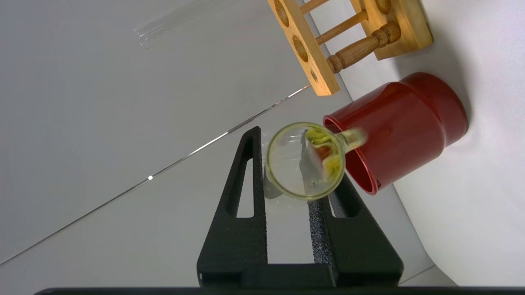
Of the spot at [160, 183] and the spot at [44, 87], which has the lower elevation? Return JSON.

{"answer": "spot at [160, 183]"}

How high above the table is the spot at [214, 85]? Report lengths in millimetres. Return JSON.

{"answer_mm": 180}

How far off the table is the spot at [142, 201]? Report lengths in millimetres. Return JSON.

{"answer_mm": 379}

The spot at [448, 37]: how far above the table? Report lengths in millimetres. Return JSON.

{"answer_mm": 0}

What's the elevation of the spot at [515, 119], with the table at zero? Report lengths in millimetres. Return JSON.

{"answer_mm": 0}

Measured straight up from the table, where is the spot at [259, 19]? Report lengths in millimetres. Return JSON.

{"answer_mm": 73}

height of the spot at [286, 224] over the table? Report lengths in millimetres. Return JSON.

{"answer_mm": 197}

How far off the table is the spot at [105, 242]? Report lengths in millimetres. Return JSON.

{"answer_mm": 475}

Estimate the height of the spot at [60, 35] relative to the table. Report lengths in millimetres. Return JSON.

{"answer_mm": 331}

